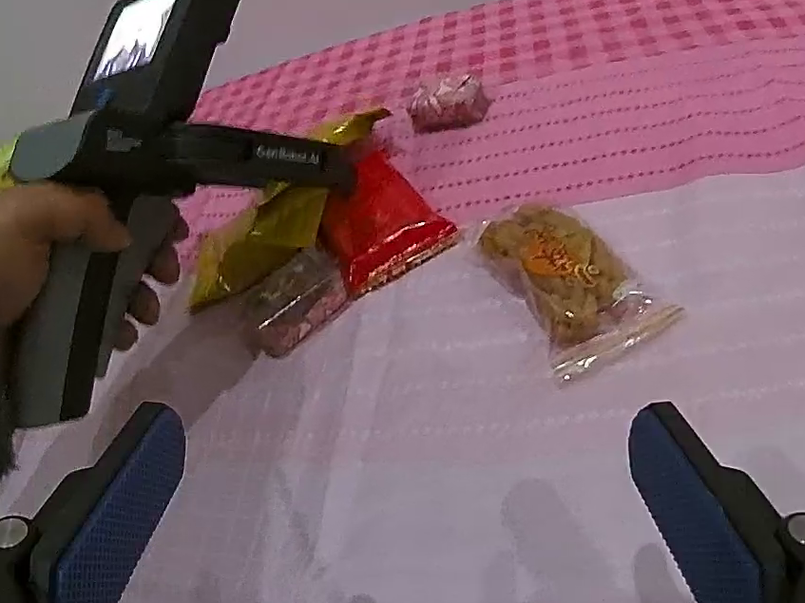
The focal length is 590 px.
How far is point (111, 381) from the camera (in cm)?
31.4
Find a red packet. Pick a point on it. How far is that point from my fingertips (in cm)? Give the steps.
Where the fingertips would meet: at (412, 406), depth ≈ 12.9 cm
Red packet: at (385, 228), depth ≈ 30.2 cm
Forward = object depth − fingertip depth = 30.2 − 12.9 = 17.3 cm
Right of the fingertips ≈ -1.3 cm
Down from the fingertips ≈ -4.5 cm
Distance = √(forward² + right² + down²) = √(17.3² + (-1.3)² + (-4.5)²) = 17.9 cm
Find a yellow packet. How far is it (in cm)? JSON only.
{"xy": [258, 240], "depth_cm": 32.1}
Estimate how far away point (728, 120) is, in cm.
28.3
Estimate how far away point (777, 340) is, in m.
0.189
